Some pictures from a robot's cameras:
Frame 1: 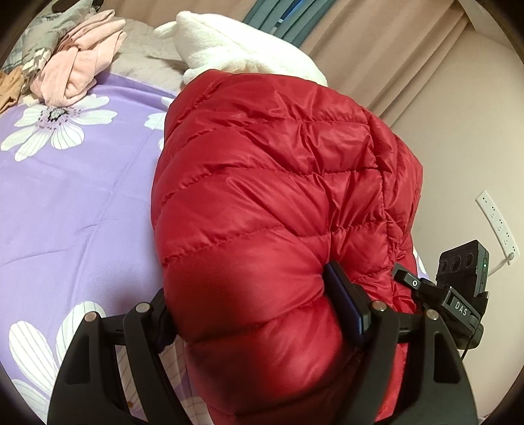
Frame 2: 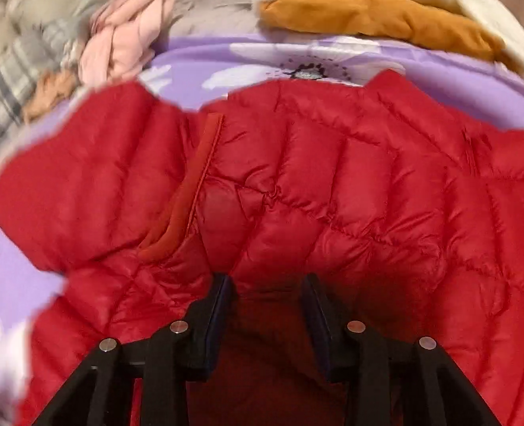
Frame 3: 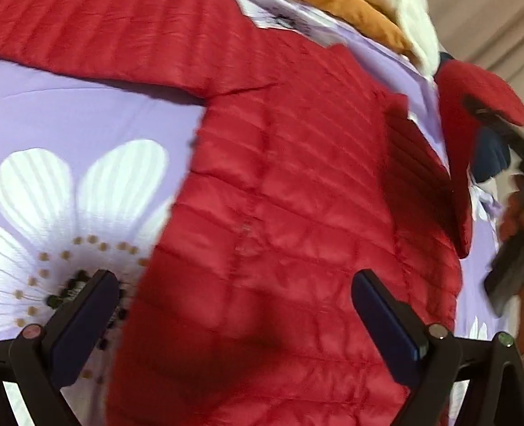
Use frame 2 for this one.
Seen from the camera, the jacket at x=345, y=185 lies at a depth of 14 centimetres.
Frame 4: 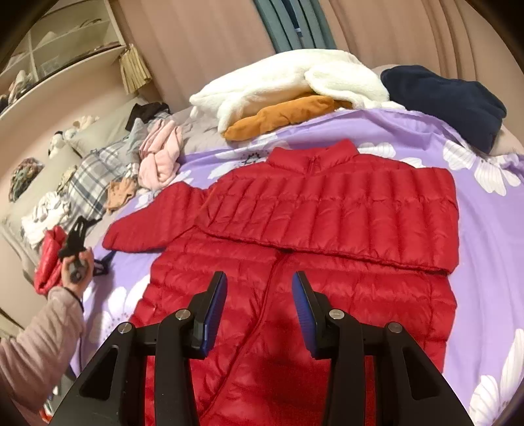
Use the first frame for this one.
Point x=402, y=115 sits 107 centimetres from the camera.
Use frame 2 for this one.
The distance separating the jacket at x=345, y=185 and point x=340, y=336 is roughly 9 centimetres.
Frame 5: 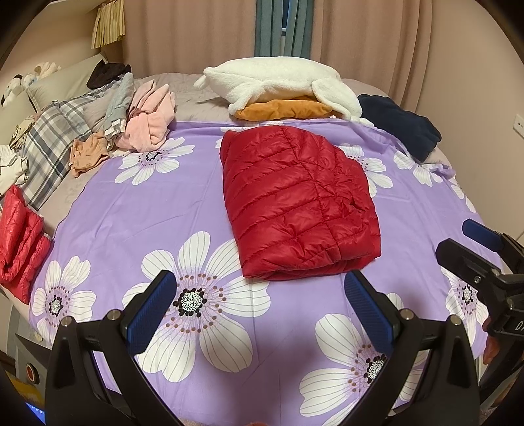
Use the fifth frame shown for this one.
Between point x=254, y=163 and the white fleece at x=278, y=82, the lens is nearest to point x=254, y=163.
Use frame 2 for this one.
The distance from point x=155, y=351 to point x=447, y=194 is 19 centimetres.
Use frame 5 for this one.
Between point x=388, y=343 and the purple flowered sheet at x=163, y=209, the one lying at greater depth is the purple flowered sheet at x=163, y=209.
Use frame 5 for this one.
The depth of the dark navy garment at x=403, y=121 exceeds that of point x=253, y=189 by 21 centimetres.
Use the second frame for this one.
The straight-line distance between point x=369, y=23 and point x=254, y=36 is 17 centimetres.
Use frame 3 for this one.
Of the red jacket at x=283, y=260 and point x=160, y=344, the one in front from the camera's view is point x=160, y=344.
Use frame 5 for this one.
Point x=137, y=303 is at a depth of 7 centimetres.
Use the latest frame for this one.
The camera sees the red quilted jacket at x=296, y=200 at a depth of 26 centimetres.
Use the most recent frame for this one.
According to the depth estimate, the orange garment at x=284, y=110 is 53 centimetres from the camera.
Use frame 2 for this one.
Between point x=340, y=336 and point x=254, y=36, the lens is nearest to point x=340, y=336.
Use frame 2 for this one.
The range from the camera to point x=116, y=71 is 32 centimetres.
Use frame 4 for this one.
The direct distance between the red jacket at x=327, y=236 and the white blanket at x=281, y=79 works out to 40 centimetres.
